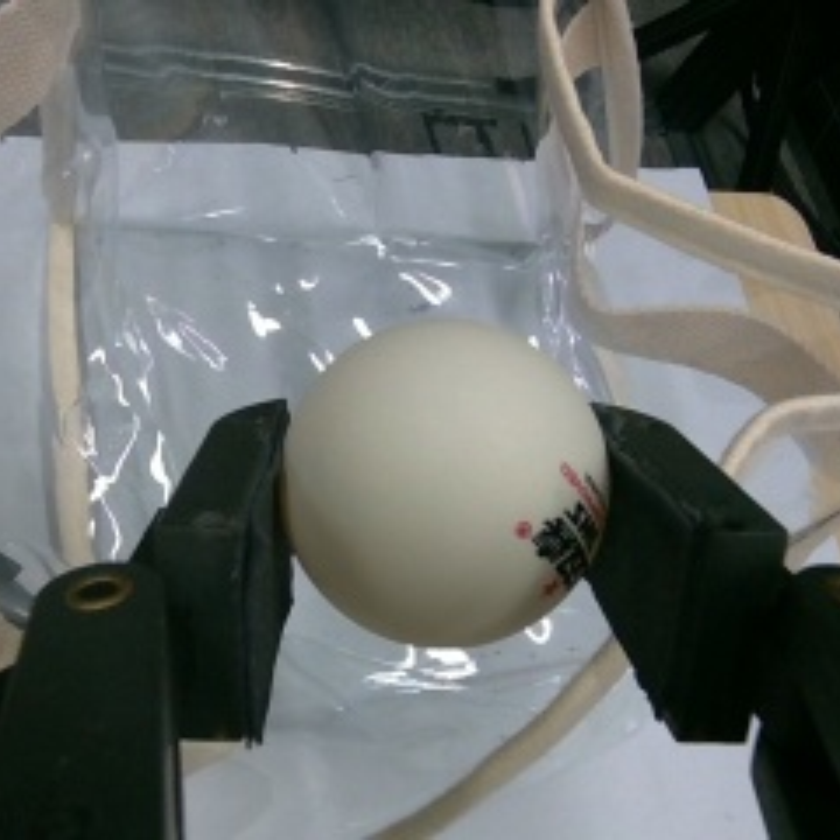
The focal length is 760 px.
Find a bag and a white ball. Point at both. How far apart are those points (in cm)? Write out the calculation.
Bag: at (187, 253), depth ≈ 32.8 cm
White ball: at (442, 467), depth ≈ 7.9 cm
Difference across the image ≈ 11.6 cm
Depth difference = 32.8 - 7.9 = 24.9 cm
Distance = √(difference across the image² + depth difference²) = √(11.6² + 24.9²) = 27.5 cm
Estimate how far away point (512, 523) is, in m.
0.08
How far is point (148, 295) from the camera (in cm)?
31.6
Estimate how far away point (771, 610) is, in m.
0.07
